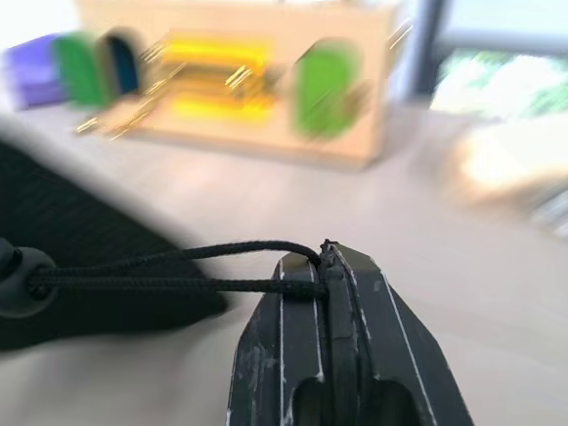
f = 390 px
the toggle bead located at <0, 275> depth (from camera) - 86 mm.
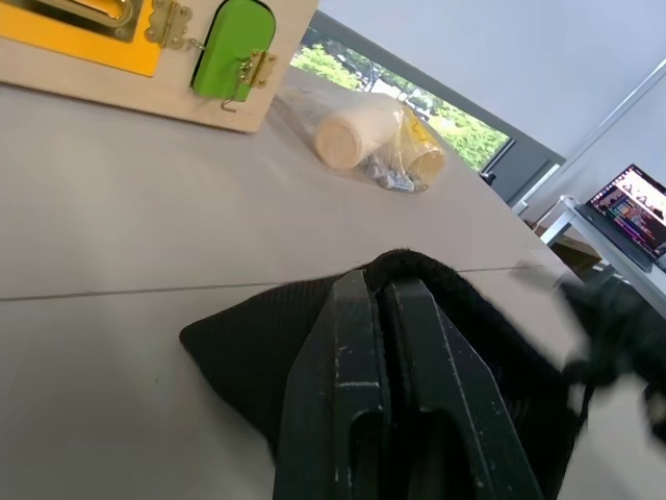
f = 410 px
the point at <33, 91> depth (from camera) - 249 mm.
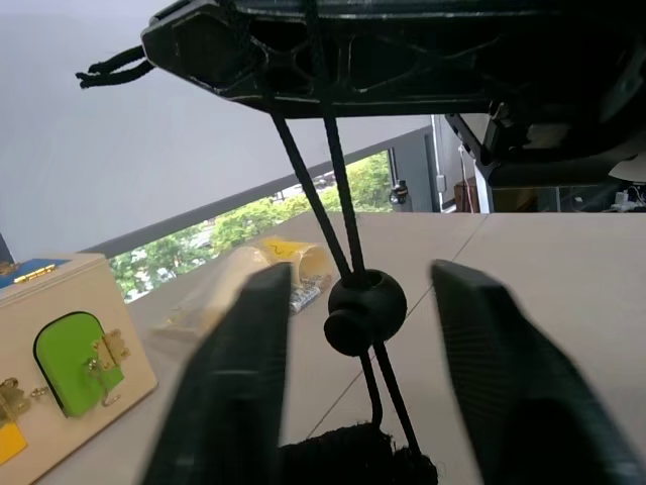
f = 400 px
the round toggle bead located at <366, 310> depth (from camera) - 98 mm.
